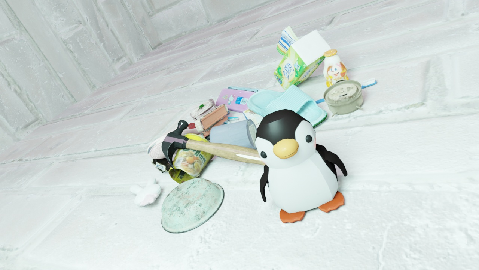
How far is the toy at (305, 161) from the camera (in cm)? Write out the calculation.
Edges: (290, 110), (290, 222)
Real size ≈ 20.1 cm
Size in the image = 222 - 110 = 112 px
Focal length ≈ 340 px
Distance from the camera = focal length · real size / size in the image = 340 · 20.1 / 112 = 61.0 cm
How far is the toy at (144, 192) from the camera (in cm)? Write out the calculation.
Edges: (134, 199), (161, 189)
Real size ≈ 7.4 cm
Size in the image = √((161 - 134)² + (199 - 189)²) = 29 px
Distance from the camera = focal length · real size / size in the image = 340 · 7.4 / 29 = 86.8 cm
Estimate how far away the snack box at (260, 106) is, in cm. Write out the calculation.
Edges: (282, 92), (256, 126)
Real size ≈ 12.9 cm
Size in the image = √((282 - 256)² + (126 - 92)²) = 43 px
Distance from the camera = focal length · real size / size in the image = 340 · 12.9 / 43 = 102.0 cm
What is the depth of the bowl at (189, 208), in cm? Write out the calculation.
Edges: (162, 227), (218, 184)
Real size ≈ 15.8 cm
Size in the image = √((218 - 162)² + (227 - 184)²) = 71 px
Distance from the camera = focal length · real size / size in the image = 340 · 15.8 / 71 = 75.7 cm
